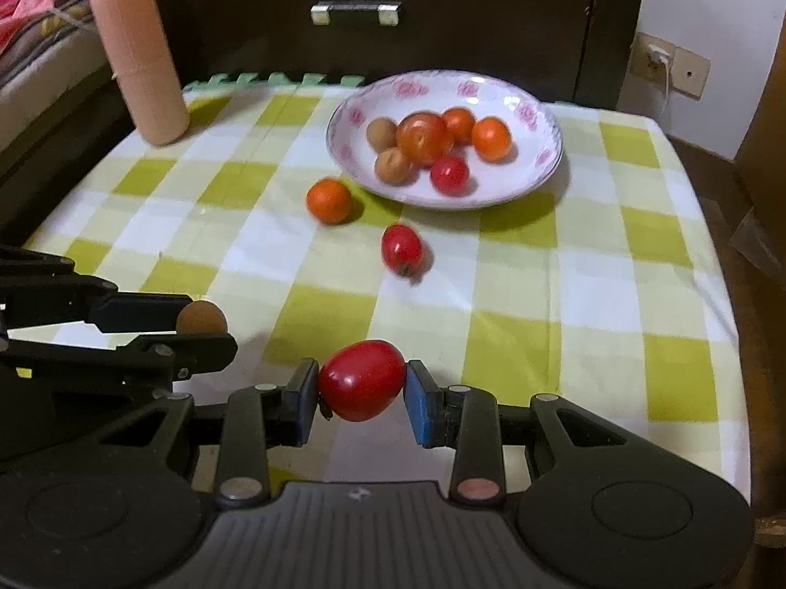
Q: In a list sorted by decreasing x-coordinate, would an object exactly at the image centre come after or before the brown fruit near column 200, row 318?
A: before
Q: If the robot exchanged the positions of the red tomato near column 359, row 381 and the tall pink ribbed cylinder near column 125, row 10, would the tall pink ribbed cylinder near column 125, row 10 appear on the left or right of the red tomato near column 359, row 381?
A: right
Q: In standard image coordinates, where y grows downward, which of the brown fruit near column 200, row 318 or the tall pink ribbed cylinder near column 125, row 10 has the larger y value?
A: the brown fruit
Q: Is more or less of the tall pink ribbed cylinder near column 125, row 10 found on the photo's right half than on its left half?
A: less
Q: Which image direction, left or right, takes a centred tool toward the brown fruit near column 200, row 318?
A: left
